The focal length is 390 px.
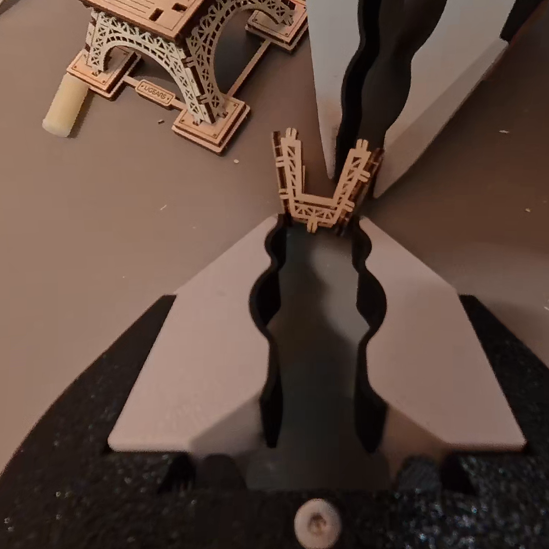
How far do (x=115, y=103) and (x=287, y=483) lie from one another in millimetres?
172

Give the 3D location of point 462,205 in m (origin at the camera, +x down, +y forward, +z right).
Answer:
(-0.028, 0.145, 0.076)

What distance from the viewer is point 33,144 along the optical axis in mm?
181

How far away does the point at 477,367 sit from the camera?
0.073m

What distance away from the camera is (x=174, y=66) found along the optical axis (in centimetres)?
15.1

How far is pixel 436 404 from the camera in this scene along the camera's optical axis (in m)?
0.067

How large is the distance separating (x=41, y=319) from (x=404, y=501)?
6.05 inches

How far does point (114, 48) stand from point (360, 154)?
0.130 meters

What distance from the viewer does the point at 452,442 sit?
6.1 centimetres

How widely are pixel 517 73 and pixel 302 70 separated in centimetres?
9.4

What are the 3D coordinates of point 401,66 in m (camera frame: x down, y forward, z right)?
(-0.093, 0.162, 0.058)

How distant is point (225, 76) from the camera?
174 mm

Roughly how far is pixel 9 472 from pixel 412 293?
0.084 meters

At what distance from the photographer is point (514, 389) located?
6.8cm

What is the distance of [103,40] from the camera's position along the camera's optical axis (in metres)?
0.162

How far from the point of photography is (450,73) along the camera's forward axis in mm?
110

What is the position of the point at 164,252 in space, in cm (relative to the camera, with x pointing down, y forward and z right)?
(-0.9, 16.1, -4.2)
